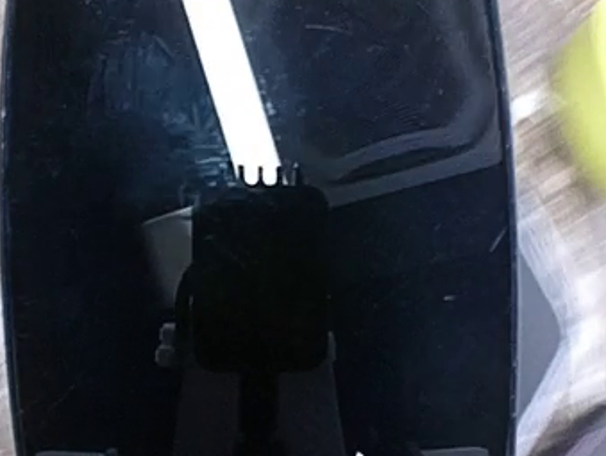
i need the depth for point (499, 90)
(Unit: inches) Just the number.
3.2

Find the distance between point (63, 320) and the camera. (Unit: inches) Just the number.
2.9

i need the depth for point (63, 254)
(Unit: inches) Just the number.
2.9

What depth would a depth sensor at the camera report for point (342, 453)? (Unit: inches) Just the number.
3.0

